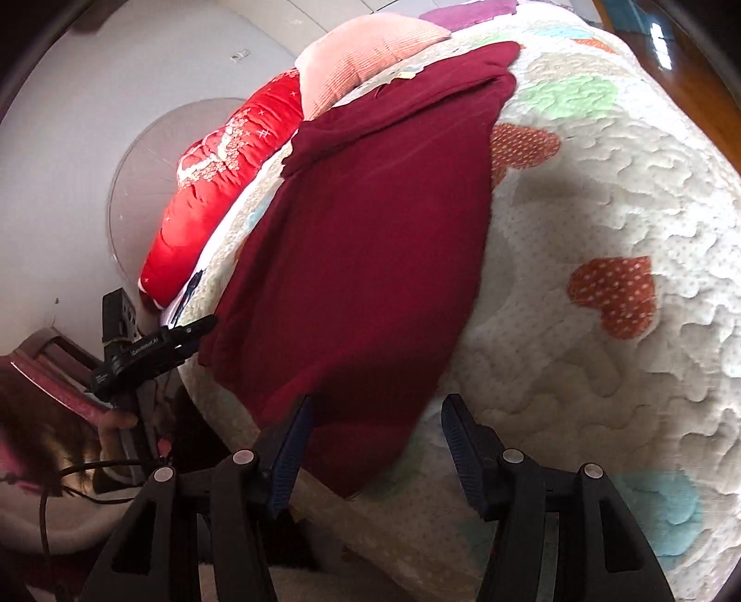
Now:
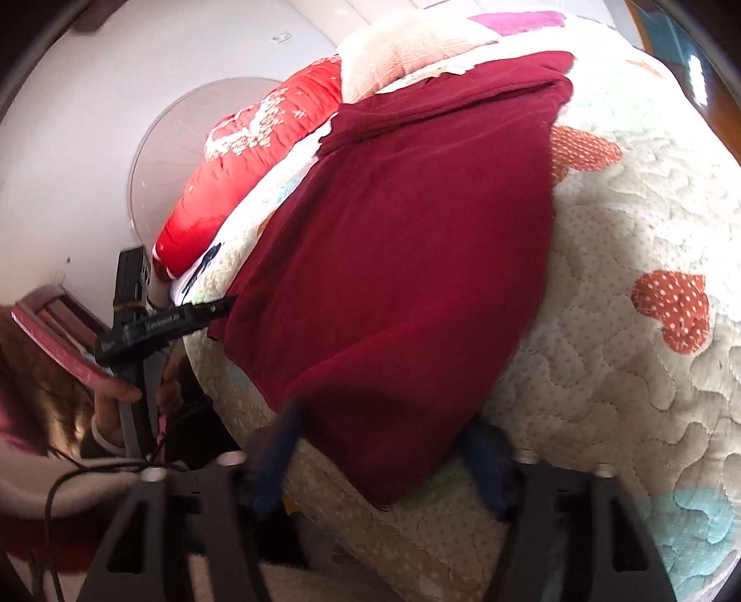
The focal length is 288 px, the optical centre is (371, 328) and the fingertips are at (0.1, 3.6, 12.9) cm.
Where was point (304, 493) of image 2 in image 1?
[299, 497]
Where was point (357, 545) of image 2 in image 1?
[347, 537]
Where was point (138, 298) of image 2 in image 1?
[123, 334]
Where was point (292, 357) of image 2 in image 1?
[268, 376]
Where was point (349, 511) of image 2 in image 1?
[334, 508]
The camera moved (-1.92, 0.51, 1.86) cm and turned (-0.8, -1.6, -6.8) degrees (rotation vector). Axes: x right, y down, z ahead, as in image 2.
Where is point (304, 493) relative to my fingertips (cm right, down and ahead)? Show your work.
Match in image 1: (299, 497)
Lens distortion: too large to triangulate
Estimated depth: about 14.2 cm
Right of the camera: about -3.8 cm
Down from the camera: about 9.5 cm
Offset = (right, down, depth) - fingertips = (-3.8, 9.5, 14.2) - (0.1, 3.6, 12.9) = (-3.9, 5.9, 1.3) cm
If I closed now, would that point be between the fingertips? no
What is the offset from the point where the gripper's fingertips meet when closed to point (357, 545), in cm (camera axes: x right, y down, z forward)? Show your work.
Match in image 1: (347, 537)
Lens distortion: too large to triangulate
Estimated depth: about 10.9 cm
Right of the camera: about -0.7 cm
Down from the camera: about 10.4 cm
Offset = (right, down, depth) - fingertips = (-0.7, 10.4, 10.9) - (0.1, 3.6, 12.9) = (-0.8, 6.8, -2.0) cm
If I closed now, would that point be between the fingertips? no
